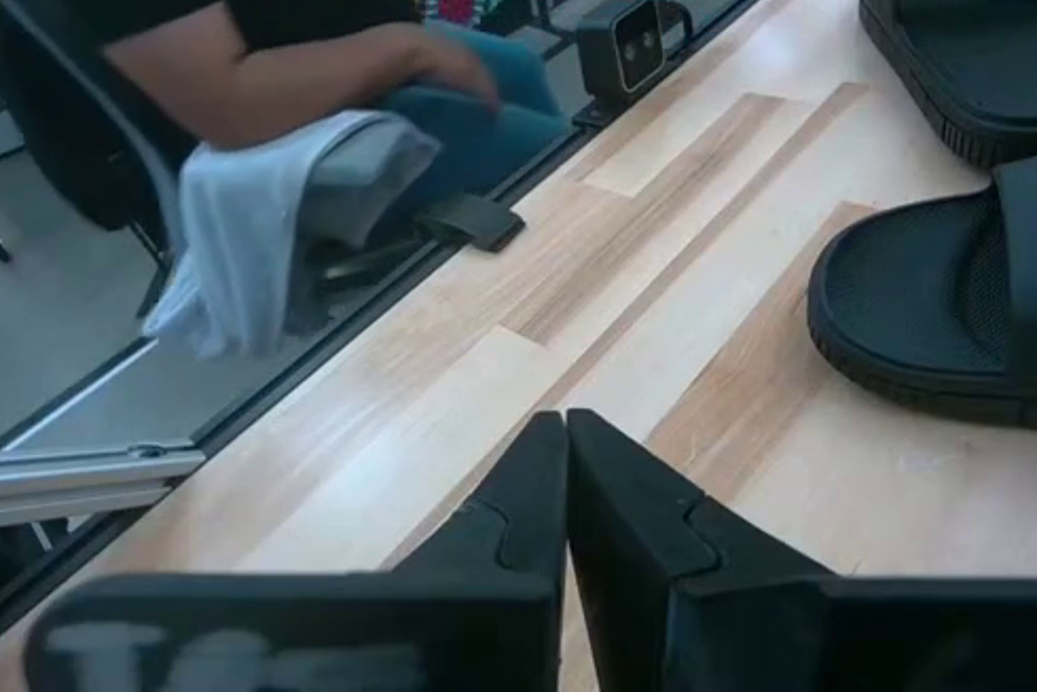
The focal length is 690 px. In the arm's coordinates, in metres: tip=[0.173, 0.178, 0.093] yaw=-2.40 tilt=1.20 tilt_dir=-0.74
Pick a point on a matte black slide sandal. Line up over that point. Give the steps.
Matte black slide sandal: at (993, 293)
Going straight down, the gripper lands at: (630, 690)
Error right in the picture ≈ 0.131 m
Error up in the picture ≈ 0.101 m
Picture right, in the arm's axes = (cos(yaw), sin(yaw)) = (cos(-2.40), sin(-2.40)) = (-0.737, -0.675)
Picture up, in the arm's axes = (-sin(yaw), cos(yaw)) = (0.675, -0.737)
Move = error right × picture right + error up × picture up = 0.131 × (-0.737, -0.675) + 0.101 × (0.675, -0.737) = (-0.028, -0.163) m
Goal = tip + move = (0.173, 0.178) + (-0.028, -0.163) = (0.145, 0.015) m
Length of the move = √((-0.028)² + (-0.163)²) = 0.165 m
Lined up already (within 0.02 m)? 0.165 ≥ 0.02, so no
